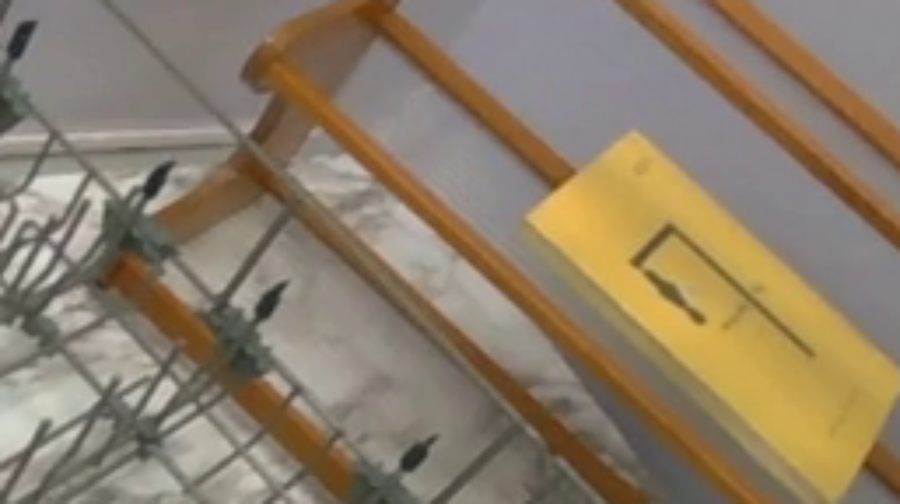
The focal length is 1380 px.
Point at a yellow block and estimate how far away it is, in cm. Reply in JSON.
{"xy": [712, 313], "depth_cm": 74.1}
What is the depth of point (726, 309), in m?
0.749
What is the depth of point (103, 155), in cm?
86.0
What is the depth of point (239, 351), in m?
0.685
